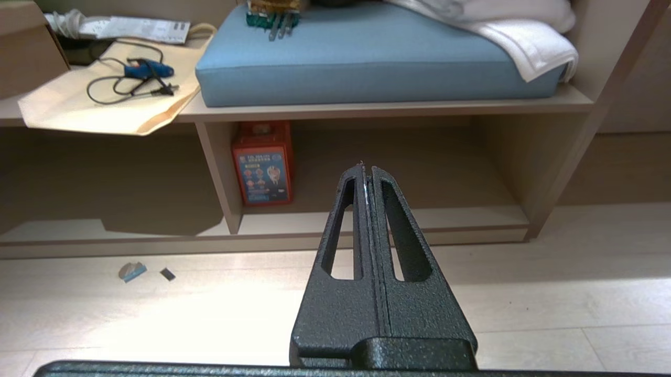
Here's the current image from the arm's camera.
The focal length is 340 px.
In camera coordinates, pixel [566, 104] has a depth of 0.68 m.
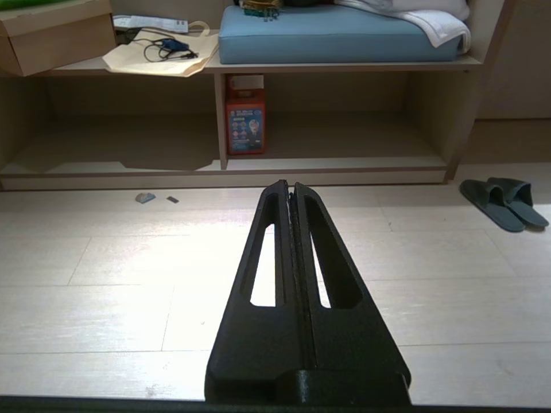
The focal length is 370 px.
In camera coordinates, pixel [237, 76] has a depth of 1.36 m.
